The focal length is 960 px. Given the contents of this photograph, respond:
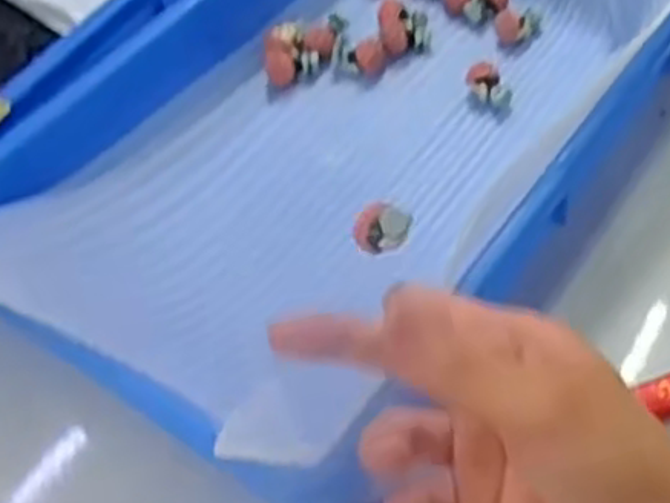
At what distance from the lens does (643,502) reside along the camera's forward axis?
0.272 meters

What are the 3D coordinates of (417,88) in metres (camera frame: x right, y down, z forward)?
(0.048, -0.093, 0.546)

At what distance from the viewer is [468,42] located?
1.846 feet

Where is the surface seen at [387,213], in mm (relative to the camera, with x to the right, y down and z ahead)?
(22, -15, 379)

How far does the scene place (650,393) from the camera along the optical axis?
41.0cm

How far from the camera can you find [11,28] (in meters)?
0.618

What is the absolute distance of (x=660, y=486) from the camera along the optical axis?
271mm

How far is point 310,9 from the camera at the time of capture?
0.606 meters

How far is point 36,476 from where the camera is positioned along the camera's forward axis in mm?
461

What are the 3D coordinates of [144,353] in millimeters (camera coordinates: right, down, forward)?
(-73, 40, 427)

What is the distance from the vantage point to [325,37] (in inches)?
22.42

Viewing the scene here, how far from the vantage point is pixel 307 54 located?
1.849 feet
